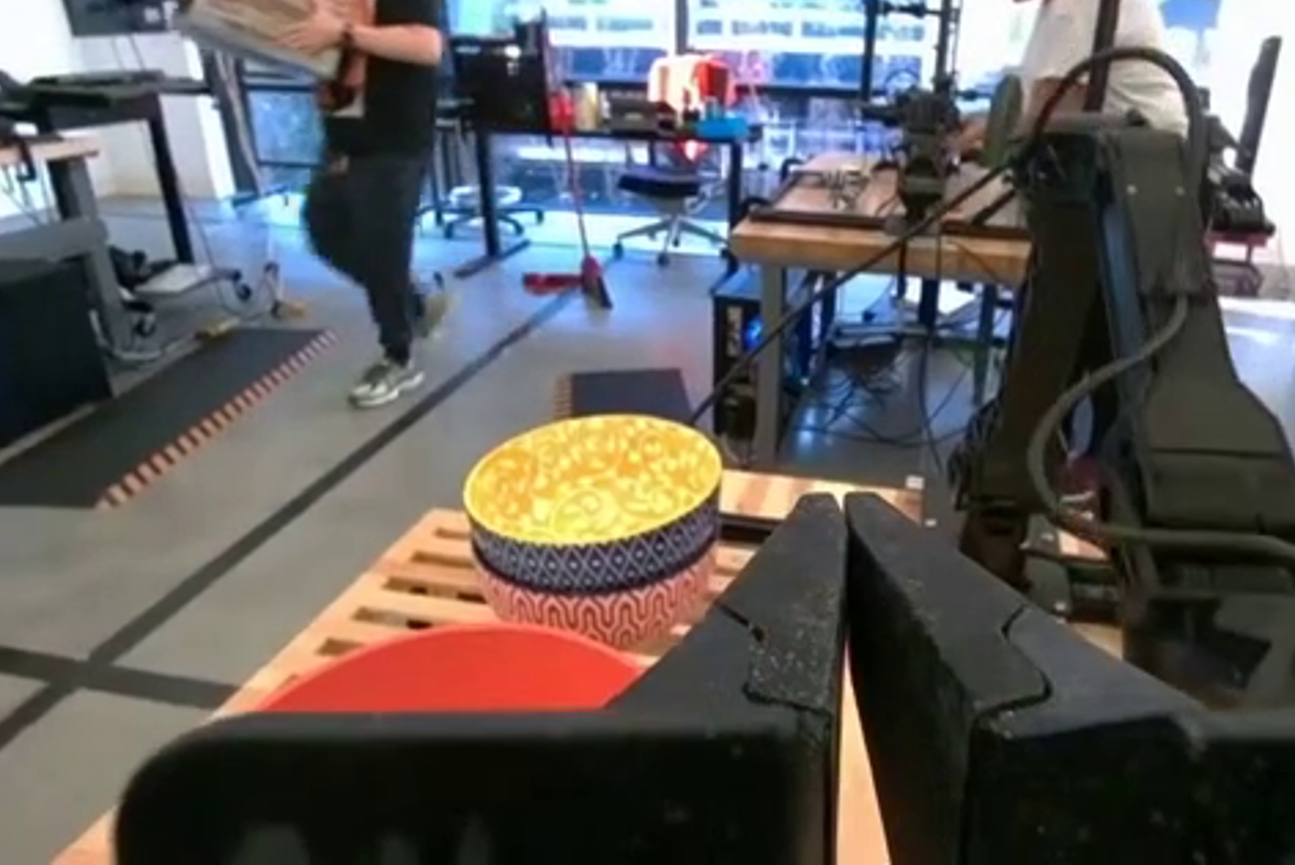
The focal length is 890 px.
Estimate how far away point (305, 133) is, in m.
4.93
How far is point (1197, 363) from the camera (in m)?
0.42
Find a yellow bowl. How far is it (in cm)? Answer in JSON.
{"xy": [591, 506], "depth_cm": 45.3}
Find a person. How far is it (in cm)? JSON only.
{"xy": [355, 124], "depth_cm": 262.8}
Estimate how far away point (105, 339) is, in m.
3.20
